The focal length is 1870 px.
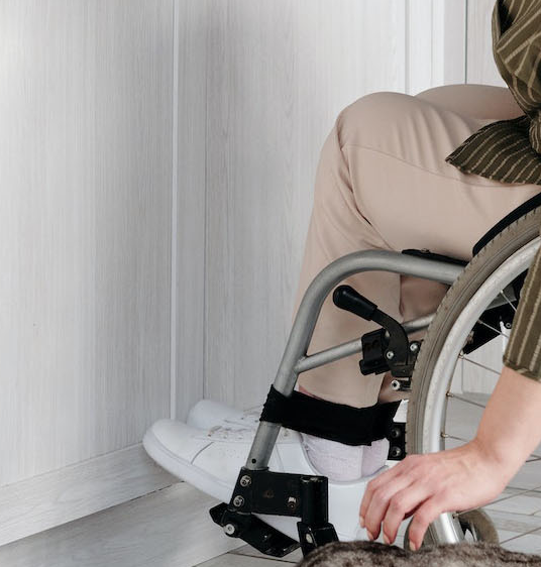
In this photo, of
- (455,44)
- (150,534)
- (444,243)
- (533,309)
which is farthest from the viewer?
(455,44)

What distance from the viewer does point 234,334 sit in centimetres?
266

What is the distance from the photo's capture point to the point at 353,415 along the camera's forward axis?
2.24m

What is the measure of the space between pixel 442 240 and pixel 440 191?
0.06m

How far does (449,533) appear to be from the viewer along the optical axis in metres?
2.02

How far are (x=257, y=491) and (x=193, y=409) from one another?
292 mm

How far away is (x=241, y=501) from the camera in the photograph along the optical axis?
7.30ft

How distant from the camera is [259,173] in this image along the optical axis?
2.65m

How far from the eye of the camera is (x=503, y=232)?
6.23ft

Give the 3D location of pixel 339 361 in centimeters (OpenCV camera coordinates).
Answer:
(8, 9, 222)

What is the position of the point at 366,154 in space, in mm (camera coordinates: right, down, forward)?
(109, -146, 2113)

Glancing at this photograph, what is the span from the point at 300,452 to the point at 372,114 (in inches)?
16.7

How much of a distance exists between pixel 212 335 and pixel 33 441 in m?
0.38

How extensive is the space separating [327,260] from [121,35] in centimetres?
41

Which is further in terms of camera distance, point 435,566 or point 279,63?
point 279,63

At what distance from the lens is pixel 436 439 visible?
1947mm

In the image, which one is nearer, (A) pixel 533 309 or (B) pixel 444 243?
(A) pixel 533 309

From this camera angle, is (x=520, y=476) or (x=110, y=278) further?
(x=520, y=476)

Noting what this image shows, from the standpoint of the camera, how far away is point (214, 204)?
2.57m

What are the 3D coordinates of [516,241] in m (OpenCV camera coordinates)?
(0.25, -0.04, 1.87)

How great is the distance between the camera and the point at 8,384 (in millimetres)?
2268

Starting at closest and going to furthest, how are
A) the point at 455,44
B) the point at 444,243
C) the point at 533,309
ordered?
1. the point at 533,309
2. the point at 444,243
3. the point at 455,44

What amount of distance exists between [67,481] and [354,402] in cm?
39
